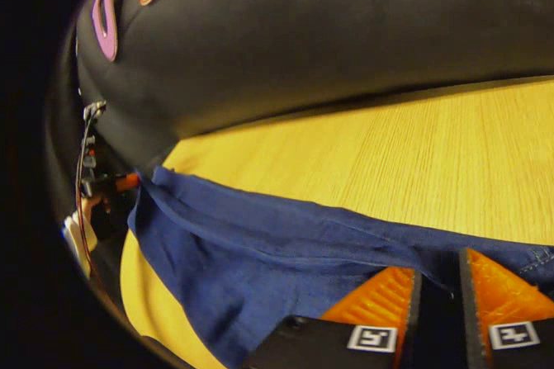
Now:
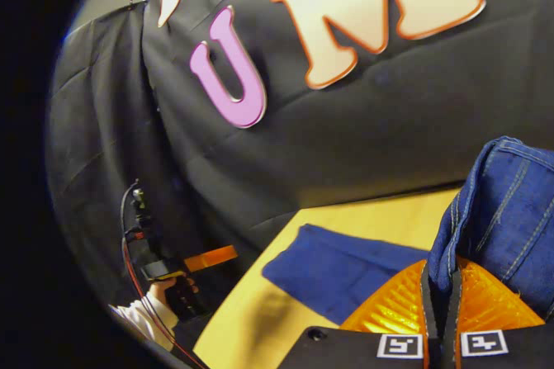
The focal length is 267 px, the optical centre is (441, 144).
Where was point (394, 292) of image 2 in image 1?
on the gripper
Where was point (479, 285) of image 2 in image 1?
on the gripper
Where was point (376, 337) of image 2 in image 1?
on the gripper
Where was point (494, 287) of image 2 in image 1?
on the gripper
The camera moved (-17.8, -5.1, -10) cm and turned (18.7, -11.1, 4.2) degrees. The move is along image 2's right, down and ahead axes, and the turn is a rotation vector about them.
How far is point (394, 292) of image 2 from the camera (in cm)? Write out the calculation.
In image 1: it moves with the camera, so can't triangulate
Depth by eye ≈ 9.8 cm
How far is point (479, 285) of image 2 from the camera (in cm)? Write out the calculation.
In image 1: it moves with the camera, so can't triangulate
Depth by eye ≈ 10.3 cm
